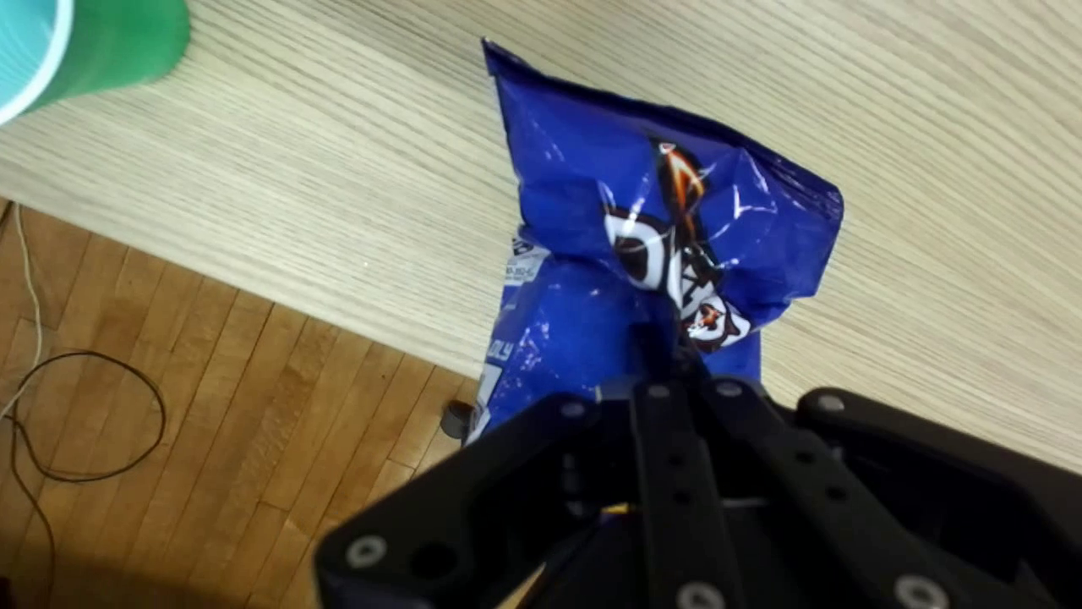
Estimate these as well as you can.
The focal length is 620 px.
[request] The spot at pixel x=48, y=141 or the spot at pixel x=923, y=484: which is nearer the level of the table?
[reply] spot at pixel x=48, y=141
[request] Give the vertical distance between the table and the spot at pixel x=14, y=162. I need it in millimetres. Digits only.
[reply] 0
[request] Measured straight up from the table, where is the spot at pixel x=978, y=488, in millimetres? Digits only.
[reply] 236
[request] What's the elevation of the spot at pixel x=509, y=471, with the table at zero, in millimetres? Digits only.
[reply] 223
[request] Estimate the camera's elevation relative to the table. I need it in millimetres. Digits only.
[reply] 311
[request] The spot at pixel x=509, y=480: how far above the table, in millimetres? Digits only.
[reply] 224
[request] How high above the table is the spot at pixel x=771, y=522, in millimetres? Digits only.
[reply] 239
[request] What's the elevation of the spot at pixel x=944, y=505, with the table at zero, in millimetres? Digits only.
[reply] 231
